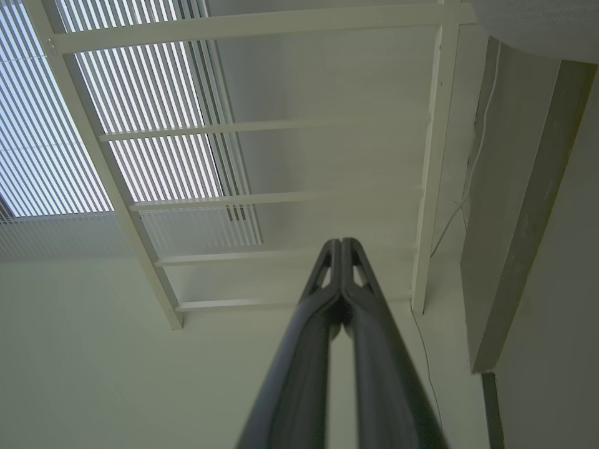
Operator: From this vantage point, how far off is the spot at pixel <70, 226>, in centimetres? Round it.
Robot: The depth is 123 cm.
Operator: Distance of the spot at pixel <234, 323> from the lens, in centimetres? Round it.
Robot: Close to 110 cm.
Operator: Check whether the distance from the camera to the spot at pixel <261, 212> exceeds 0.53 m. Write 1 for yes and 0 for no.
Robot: 1
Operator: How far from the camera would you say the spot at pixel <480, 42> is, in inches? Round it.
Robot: The depth is 29 in.
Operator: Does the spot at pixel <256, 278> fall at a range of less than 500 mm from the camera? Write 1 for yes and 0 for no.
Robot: 0
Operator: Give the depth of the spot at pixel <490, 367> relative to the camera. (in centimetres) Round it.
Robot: Approximately 92 cm.
